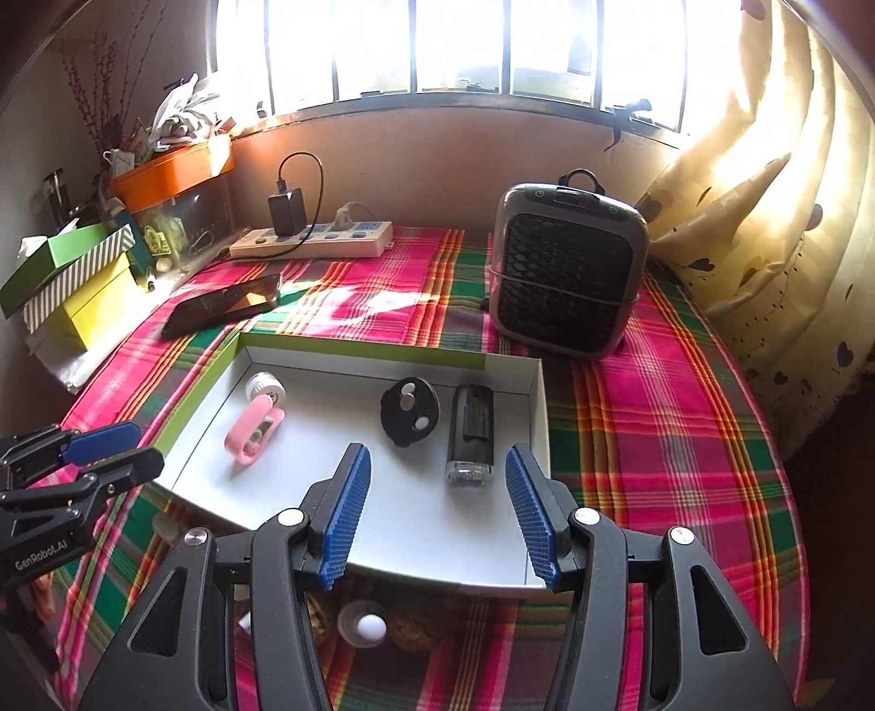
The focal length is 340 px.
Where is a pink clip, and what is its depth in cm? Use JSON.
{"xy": [255, 432], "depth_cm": 19.9}
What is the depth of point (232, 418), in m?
0.223
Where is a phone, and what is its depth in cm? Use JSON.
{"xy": [225, 303], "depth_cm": 33.2}
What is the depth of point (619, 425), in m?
0.218
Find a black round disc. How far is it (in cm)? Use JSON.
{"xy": [410, 409], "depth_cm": 20.7}
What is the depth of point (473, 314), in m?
0.315
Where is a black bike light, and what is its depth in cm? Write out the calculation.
Location: (472, 434)
Endpoints: (450, 433), (493, 437)
Apparent size = √((493 − 450)² + (437 − 433)²) = 43 px
Physical size ≈ 2.5 cm
Distance from the camera = focal length × physical size / apparent size = 340 × 2.5 / 43 = 19.8 cm
